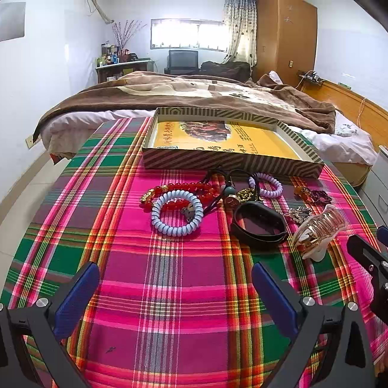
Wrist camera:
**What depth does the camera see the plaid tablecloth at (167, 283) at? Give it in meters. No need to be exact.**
0.14 m

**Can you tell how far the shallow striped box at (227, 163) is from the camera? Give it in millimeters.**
272 mm

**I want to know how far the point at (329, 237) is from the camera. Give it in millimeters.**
141 mm

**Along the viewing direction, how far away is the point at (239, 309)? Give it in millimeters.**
131 mm

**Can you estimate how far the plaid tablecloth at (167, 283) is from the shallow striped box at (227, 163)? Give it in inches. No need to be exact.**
8 in

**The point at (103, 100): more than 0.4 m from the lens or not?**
yes

